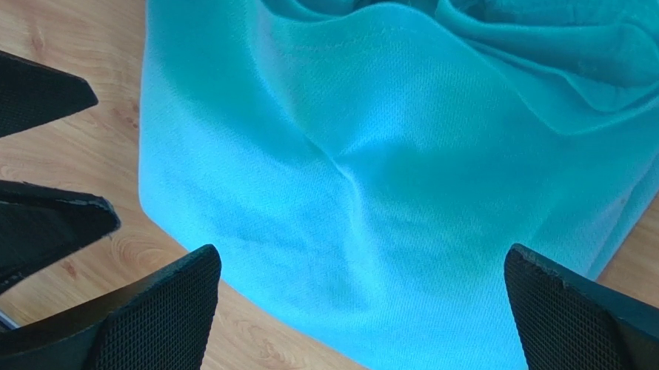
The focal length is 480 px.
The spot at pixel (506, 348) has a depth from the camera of 18.6 cm.
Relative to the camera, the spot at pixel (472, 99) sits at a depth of 15.4 cm.
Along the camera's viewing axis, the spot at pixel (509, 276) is 14.0 cm out.
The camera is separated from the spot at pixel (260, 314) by 29.6 cm.
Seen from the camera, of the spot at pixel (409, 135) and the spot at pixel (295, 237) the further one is the spot at pixel (295, 237).
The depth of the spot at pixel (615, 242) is 16.5 cm.
